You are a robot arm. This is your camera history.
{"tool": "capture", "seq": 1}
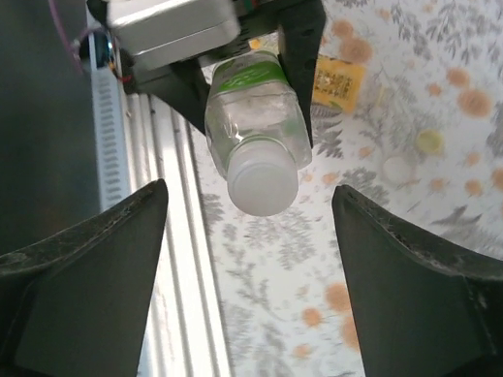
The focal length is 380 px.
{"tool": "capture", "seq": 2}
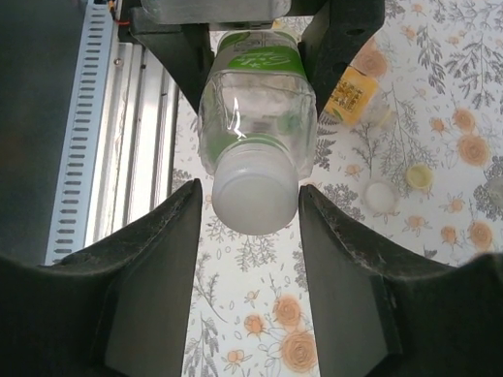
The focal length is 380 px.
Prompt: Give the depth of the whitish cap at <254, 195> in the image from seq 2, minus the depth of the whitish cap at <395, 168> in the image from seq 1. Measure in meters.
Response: -0.342

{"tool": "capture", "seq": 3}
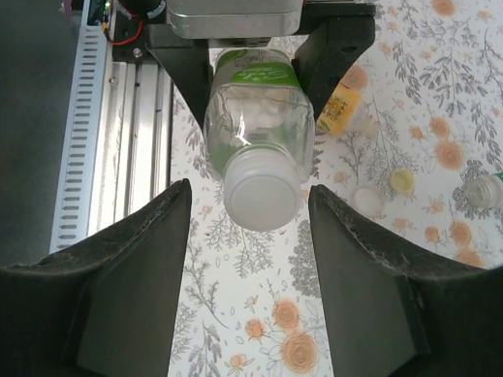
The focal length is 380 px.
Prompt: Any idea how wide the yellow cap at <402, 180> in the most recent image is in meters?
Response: 0.033

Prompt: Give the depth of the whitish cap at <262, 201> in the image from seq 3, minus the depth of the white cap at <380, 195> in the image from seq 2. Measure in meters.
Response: -0.310

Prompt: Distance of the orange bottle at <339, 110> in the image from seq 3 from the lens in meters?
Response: 0.468

